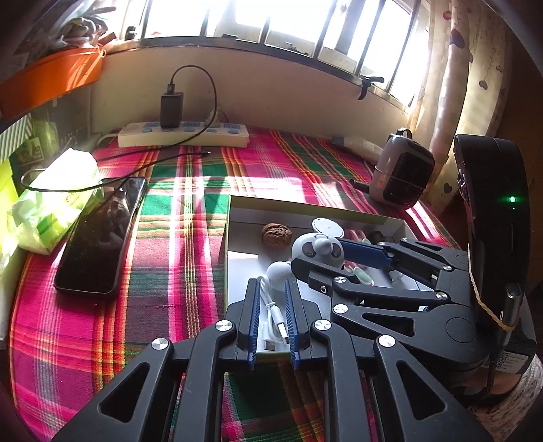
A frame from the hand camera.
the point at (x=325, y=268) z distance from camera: 135 millimeters
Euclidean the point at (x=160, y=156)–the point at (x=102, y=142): 175 millimeters
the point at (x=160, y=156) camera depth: 294 millimeters
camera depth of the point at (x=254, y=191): 274 millimeters
